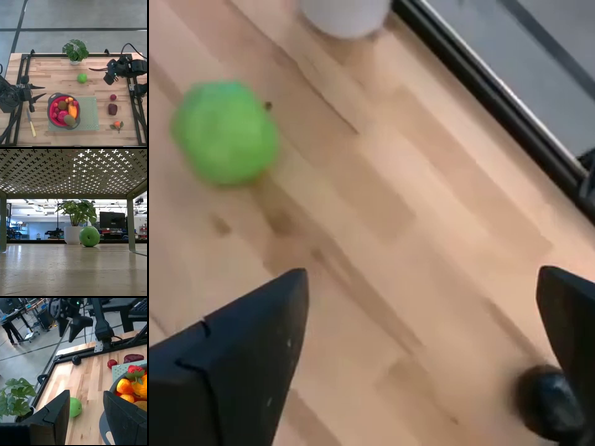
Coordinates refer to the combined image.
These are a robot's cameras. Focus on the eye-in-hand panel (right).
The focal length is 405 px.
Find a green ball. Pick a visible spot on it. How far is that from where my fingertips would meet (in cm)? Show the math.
Where the fingertips would meet: pixel (433, 289), depth ≈ 10.9 cm
Green ball: pixel (224, 129), depth ≈ 28.5 cm
Ahead = object depth - fingertip depth = 28.5 - 10.9 = 17.6 cm
Right of the fingertips ≈ -13.1 cm
Down from the fingertips ≈ -8.3 cm
Total distance = √(ahead² + right² + down²) = √(17.6² + (-13.1)² + (-8.3)²) = 23.5 cm
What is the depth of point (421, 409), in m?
0.331
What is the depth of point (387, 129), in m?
0.392
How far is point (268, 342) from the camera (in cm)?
7.8
